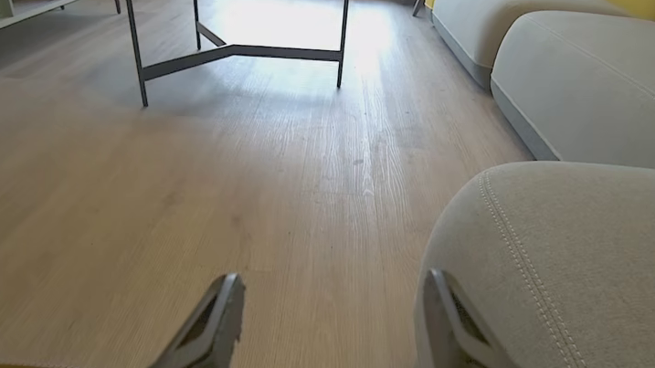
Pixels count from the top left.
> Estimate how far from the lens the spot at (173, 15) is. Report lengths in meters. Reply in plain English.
In this image, the depth of the spot at (173, 15) is roughly 2.527 m.
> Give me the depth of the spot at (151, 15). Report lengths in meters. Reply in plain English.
The spot at (151, 15) appears at a camera distance of 2.532 m.
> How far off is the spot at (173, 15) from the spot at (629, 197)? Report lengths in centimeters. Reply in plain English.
Straight-line distance, the spot at (629, 197) to the spot at (173, 15): 257.0 cm.
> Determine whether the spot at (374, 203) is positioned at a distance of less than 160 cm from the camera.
yes
